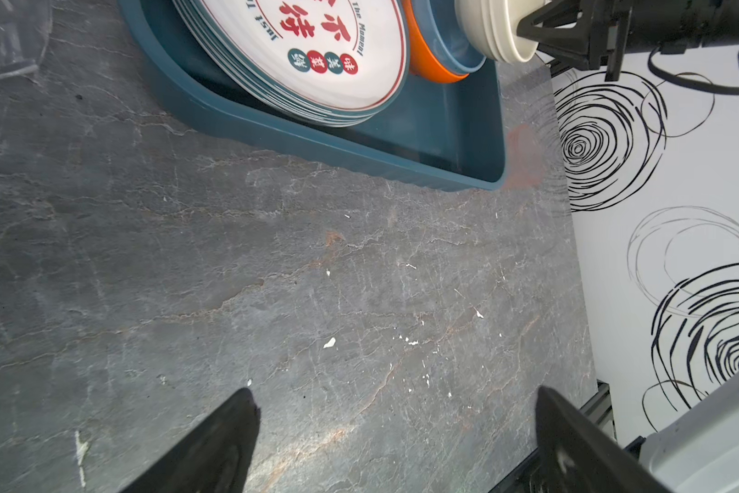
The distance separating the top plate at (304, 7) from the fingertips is 28.5 centimeters.
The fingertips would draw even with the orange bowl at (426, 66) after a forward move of 30.8 centimeters.
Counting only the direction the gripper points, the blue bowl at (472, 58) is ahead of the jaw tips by 32.4 centimeters.
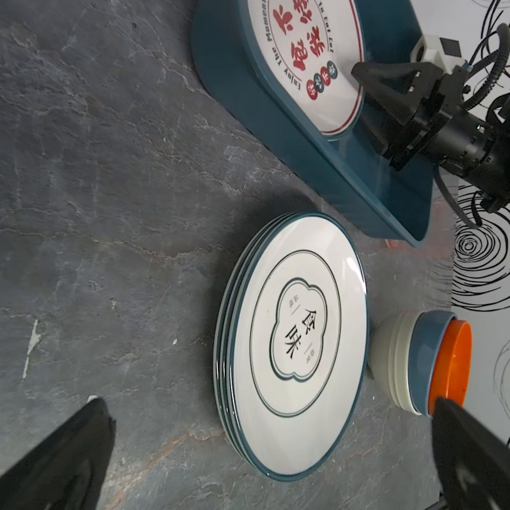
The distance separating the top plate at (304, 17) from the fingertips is 32.5 centimeters.
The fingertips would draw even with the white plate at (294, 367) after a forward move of 14.9 centimeters.
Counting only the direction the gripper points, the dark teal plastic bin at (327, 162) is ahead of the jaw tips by 19.3 centimeters.
